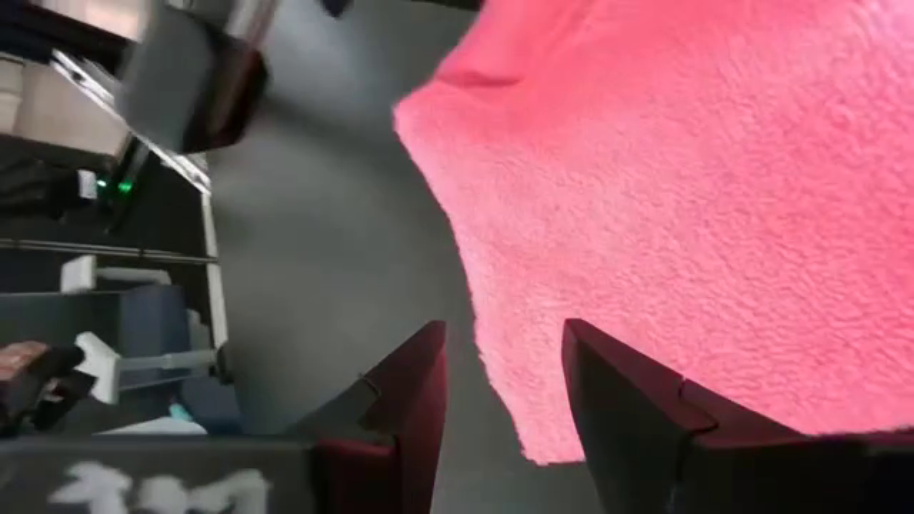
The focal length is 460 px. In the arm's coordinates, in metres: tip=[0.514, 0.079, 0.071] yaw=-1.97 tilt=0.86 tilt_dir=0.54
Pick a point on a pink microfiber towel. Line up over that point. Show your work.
Pink microfiber towel: at (659, 142)
Going straight down, the gripper lands at: (630, 328)
Error right in the picture ~ 0.013 m
Error up in the picture ~ 0.065 m
Picture right, in the arm's axes = (cos(yaw), sin(yaw)) = (cos(-1.97), sin(-1.97)) = (-0.389, -0.921)
Picture up, in the arm's axes = (-sin(yaw), cos(yaw)) = (0.921, -0.389)
Move = error right * picture right + error up * picture up = 0.013 * (-0.389, -0.921) + 0.065 * (0.921, -0.389) = (0.055, -0.037) m
Goal = tip + move = (0.514, 0.079) + (0.055, -0.037) = (0.569, 0.042) m
Distance to move = sqrt(0.055**2 + (-0.037)**2) = 0.066 m
Lined up before moving (within 0.02 m)? 0.066 >= 0.02, so no
